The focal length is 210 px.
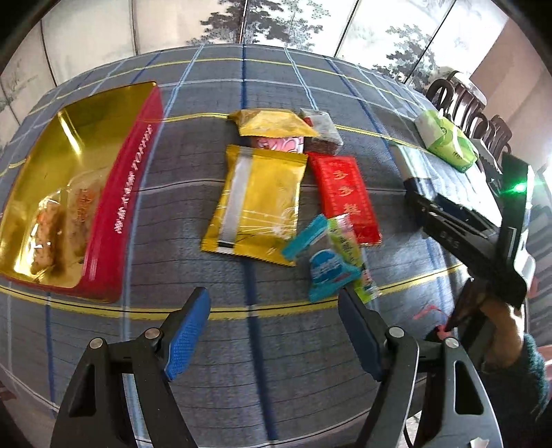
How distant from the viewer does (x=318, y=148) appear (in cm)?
21.2

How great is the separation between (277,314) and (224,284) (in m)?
0.04

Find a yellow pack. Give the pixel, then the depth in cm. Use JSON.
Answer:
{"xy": [259, 203], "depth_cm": 16.3}

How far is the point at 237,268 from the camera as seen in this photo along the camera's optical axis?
15.7 centimetres

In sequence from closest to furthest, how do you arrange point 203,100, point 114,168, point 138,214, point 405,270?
point 114,168 < point 138,214 < point 405,270 < point 203,100

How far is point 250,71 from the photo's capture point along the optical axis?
292 millimetres

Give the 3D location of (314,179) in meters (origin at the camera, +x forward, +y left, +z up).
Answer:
(0.208, -0.040, 0.056)

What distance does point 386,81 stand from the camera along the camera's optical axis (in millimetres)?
437

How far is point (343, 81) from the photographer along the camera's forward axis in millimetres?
345

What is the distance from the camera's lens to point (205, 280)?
0.15 metres

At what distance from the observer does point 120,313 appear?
125 millimetres

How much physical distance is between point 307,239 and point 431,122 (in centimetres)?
37.0

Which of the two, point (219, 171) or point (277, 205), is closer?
point (277, 205)

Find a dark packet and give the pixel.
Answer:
(322, 132)

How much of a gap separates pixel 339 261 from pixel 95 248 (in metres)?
0.17

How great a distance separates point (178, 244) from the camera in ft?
0.51

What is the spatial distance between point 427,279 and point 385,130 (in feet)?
0.80

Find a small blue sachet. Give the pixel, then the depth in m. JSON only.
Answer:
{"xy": [328, 269], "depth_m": 0.147}

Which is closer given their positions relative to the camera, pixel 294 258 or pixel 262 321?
pixel 262 321

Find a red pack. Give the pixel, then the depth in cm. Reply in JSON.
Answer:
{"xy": [346, 196], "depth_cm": 19.1}

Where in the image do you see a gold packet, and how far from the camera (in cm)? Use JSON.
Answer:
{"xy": [272, 122], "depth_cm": 17.4}

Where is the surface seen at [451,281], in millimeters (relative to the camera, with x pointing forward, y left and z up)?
(193, -220, -58)
